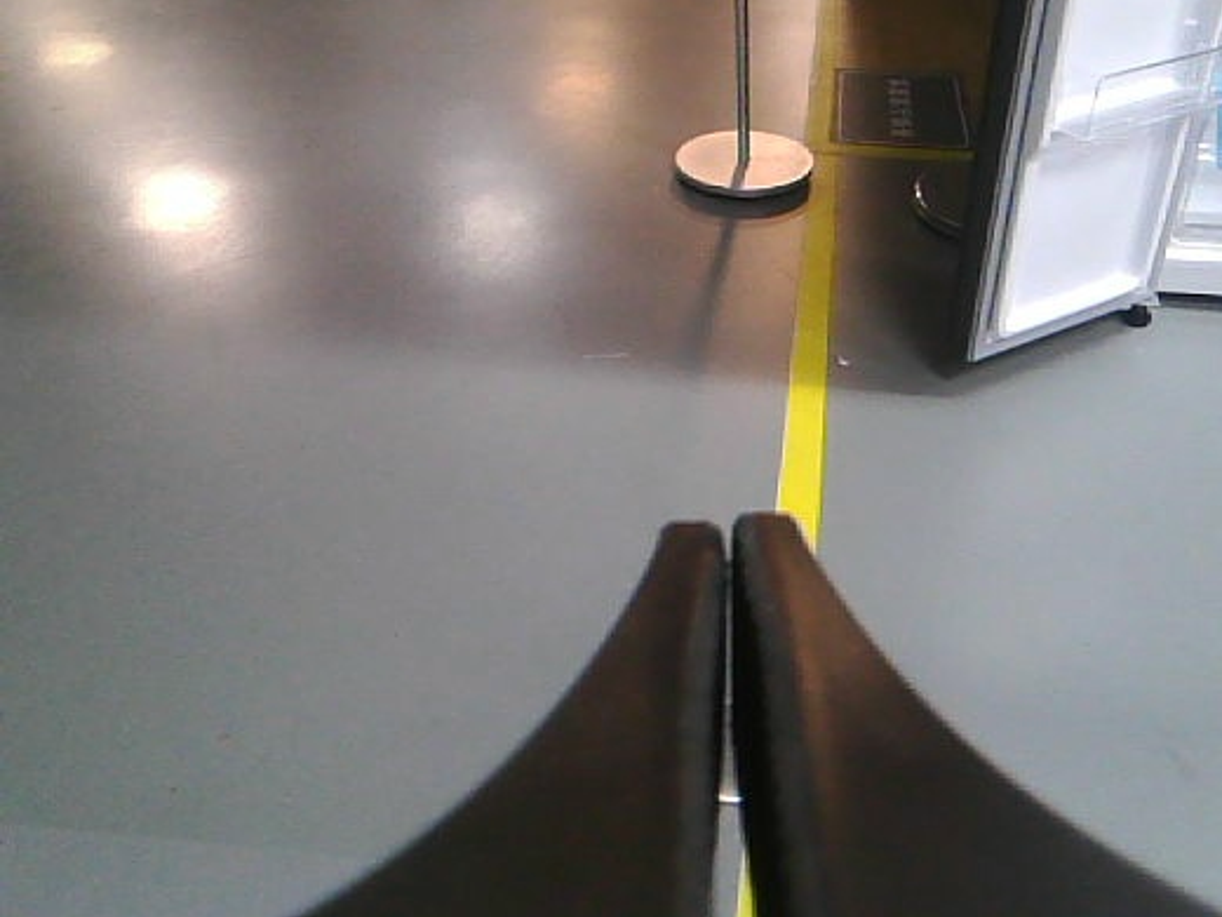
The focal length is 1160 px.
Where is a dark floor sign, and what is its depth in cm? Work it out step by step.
Position in the image: (896, 109)
Opposite edges: (836, 106), (963, 112)
Apparent span = √((963 - 836)² + (112 - 106)²) = 127 px
Real span ≈ 27.9 cm
Depth = focal length × real span / apparent span = 1160 × 27.9 / 127 = 254.8 cm
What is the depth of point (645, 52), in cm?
286.0
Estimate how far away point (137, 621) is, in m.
1.288
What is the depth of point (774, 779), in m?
0.080
